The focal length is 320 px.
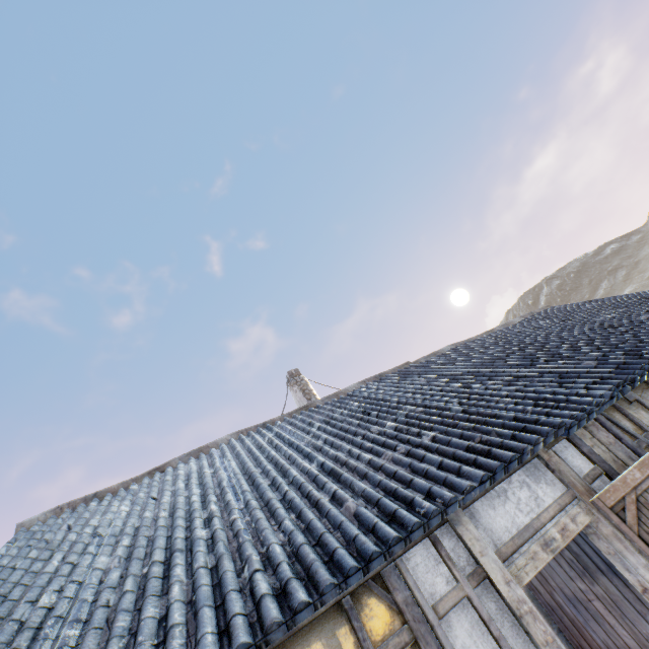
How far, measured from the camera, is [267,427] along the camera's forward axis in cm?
640

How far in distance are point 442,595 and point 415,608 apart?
10.3 inches

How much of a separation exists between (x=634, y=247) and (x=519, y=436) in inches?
4163

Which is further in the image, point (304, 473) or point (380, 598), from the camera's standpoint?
point (304, 473)

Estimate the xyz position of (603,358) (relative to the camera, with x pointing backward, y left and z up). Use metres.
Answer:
(-4.56, -3.93, -0.48)

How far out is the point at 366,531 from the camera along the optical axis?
2.51 meters

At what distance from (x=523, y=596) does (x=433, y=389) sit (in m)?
3.06

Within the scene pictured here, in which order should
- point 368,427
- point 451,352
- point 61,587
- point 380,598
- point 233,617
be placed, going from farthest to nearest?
point 451,352, point 368,427, point 61,587, point 380,598, point 233,617

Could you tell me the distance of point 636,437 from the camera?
387 centimetres

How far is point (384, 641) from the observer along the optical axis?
2.38 meters

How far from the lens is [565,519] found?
3107 mm

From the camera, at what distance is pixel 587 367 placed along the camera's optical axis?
14.2 ft

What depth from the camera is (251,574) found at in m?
2.36

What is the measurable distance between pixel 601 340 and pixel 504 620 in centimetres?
471

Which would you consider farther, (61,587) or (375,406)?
(375,406)

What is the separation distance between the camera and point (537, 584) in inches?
194

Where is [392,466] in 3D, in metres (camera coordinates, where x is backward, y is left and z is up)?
(-3.28, -0.69, -1.44)

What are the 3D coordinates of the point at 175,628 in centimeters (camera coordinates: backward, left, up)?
(-208, 95, -195)

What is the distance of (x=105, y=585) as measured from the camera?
2771 mm

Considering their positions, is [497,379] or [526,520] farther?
[497,379]

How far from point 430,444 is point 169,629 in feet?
8.67

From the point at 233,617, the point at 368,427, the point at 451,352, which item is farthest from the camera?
the point at 451,352

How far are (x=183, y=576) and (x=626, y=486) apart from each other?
419 centimetres
